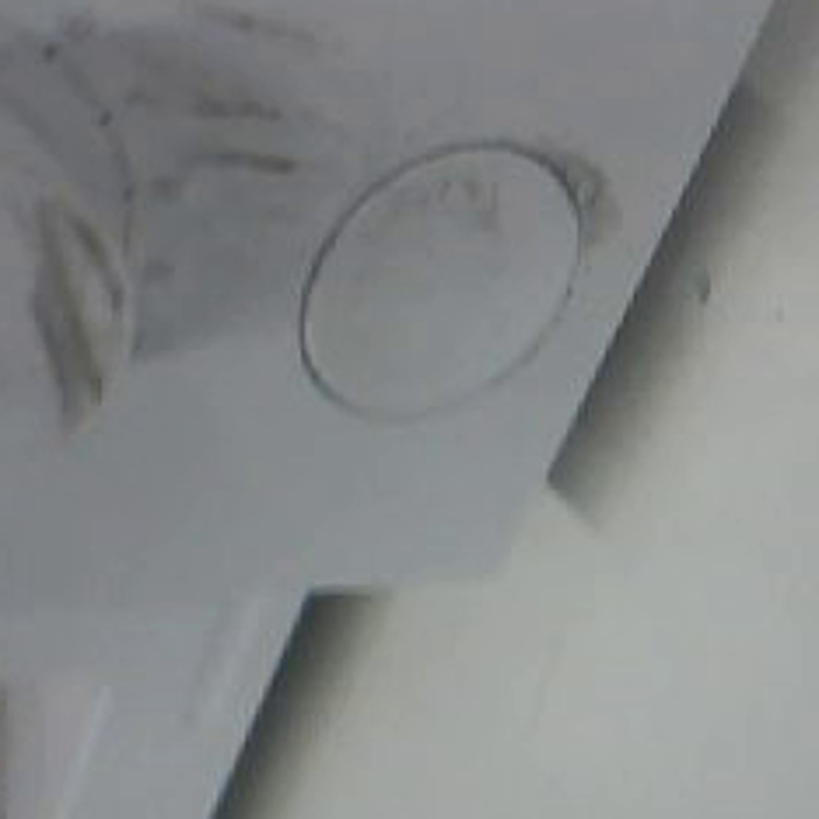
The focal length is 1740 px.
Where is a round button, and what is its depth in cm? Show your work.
Pixel: (439, 285)
Edges: (330, 393), (551, 173)
Size in the image = √((551 − 330)² + (393 − 173)²) = 312 px
Physical size ≈ 3.4 cm
Depth = focal length × physical size / size in the image = 1740 × 3.4 / 312 = 19.0 cm
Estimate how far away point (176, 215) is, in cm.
16.8
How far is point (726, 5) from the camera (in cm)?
18.7
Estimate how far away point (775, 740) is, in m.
0.22
